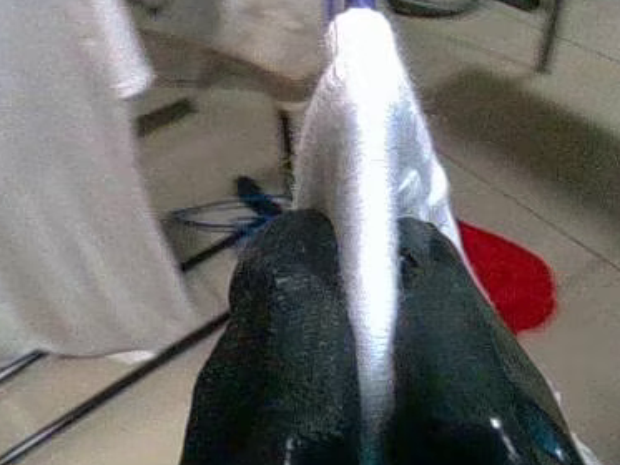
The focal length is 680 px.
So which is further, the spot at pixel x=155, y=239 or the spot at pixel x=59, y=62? spot at pixel x=155, y=239
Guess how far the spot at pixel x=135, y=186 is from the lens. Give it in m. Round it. 0.86
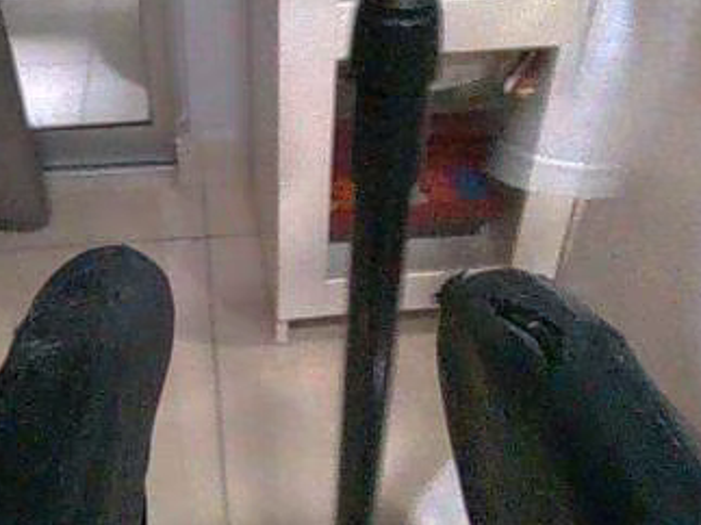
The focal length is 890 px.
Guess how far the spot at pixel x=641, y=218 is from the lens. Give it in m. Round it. 0.56
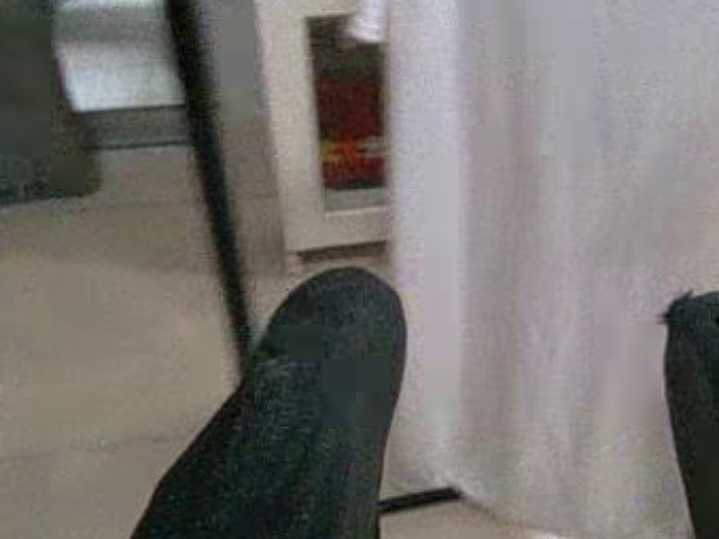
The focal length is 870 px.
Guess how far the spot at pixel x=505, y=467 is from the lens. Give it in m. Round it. 0.93
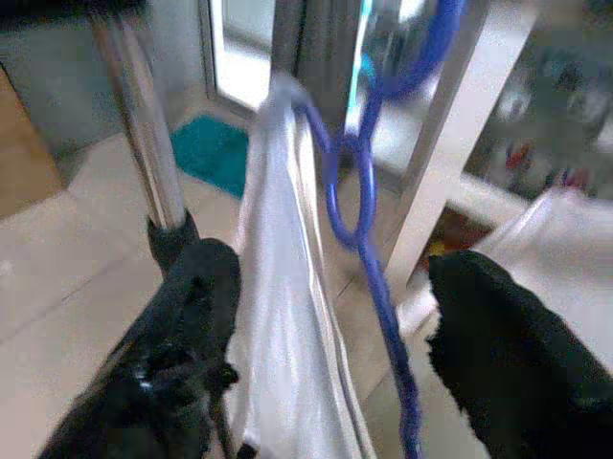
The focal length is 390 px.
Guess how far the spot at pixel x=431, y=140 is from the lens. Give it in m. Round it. 0.69
